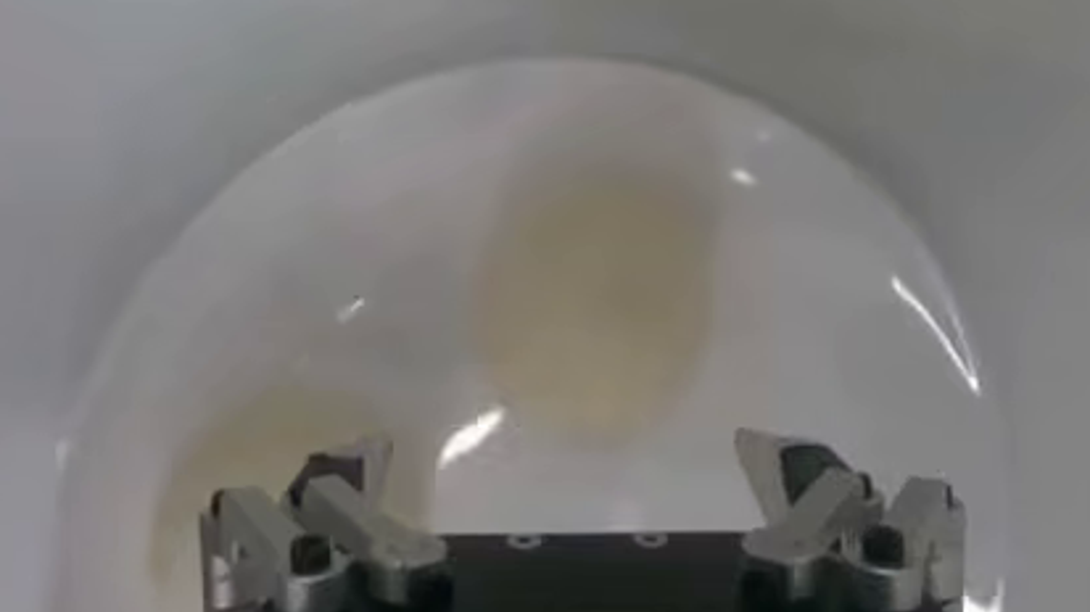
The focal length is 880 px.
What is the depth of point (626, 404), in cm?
29.5
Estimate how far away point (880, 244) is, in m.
0.303
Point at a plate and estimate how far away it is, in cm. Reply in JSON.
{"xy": [877, 323], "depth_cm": 30.8}
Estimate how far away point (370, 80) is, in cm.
28.0
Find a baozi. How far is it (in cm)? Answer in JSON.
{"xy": [587, 296], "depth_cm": 29.0}
